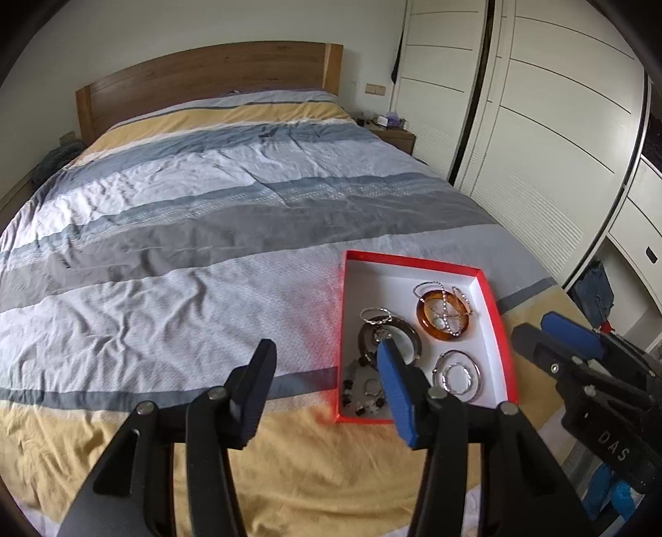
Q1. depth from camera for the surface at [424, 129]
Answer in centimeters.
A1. approx. 142.7 cm

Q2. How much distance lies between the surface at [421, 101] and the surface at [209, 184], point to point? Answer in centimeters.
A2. approx. 159.5 cm

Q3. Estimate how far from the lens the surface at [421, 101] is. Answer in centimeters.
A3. approx. 135.1 cm

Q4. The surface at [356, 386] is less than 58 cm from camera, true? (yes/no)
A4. yes

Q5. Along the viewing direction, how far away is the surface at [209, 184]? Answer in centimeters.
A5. approx. 52.0 cm

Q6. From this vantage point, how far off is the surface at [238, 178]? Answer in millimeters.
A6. approx. 543 mm

